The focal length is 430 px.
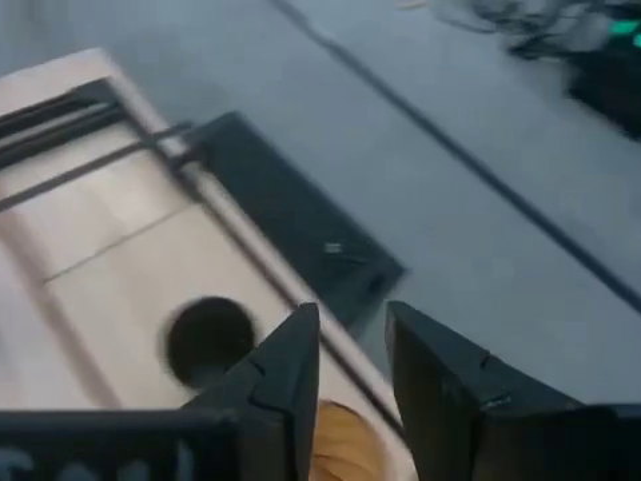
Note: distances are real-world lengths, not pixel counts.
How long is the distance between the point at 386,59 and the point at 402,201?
0.996m

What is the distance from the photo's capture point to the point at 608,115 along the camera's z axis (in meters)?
2.433

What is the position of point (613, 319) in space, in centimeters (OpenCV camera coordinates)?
(114.1, 30.9, 170.1)

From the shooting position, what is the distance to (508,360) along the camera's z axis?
59.76 inches

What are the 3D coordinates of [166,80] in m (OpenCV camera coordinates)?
(-0.720, -0.744, 1.999)

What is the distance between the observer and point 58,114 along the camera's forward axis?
2.114ft

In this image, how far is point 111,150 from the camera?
0.640m

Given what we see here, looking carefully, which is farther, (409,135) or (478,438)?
(409,135)

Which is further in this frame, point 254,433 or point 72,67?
point 72,67

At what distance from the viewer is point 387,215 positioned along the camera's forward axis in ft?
5.858

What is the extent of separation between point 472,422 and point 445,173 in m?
2.028

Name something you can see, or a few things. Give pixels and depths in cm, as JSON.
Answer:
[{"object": "black cup", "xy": [208, 340], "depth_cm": 35.3}]

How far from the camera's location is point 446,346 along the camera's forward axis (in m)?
0.079

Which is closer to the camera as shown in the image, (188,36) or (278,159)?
(278,159)

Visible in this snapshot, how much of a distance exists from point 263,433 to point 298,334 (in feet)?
0.139

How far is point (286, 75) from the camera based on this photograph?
217.4 centimetres

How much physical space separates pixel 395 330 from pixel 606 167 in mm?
2577

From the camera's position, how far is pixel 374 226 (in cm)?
174.2
